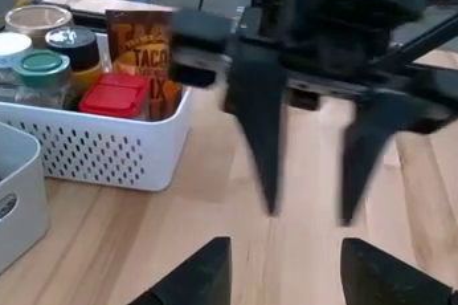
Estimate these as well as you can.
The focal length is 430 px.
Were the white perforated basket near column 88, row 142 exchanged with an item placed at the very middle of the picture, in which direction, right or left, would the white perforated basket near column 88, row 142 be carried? right
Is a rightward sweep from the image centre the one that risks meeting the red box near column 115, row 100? no
